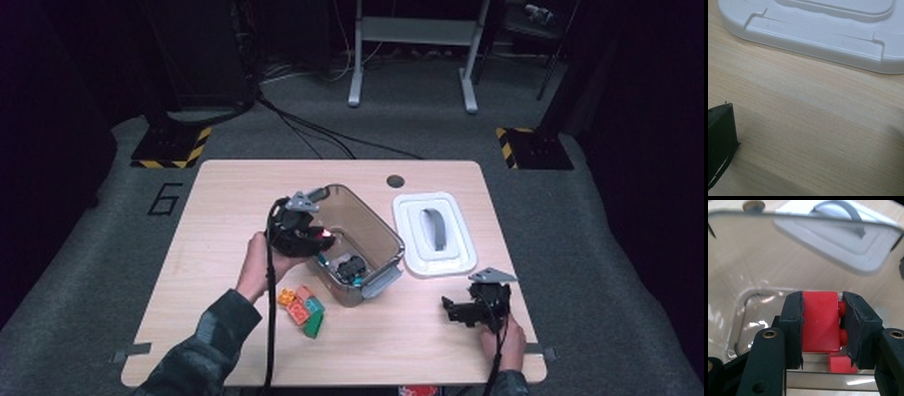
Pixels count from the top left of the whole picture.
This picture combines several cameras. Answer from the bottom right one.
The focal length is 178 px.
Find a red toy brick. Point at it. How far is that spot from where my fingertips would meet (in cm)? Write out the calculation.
Where the fingertips would meet: pixel (822, 309), depth ~ 11.4 cm
Red toy brick: pixel (821, 322), depth ~ 9.7 cm
Forward = object depth - fingertip depth = 9.7 - 11.4 = -1.7 cm
Right of the fingertips ~ -0.2 cm
Down from the fingertips ~ 0.6 cm
Straight-line distance = sqrt(forward**2 + right**2 + down**2) = sqrt((-1.7)**2 + (-0.2)**2 + 0.6**2) = 1.8 cm
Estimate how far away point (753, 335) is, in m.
0.256
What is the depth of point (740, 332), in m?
0.256
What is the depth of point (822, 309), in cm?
10.0
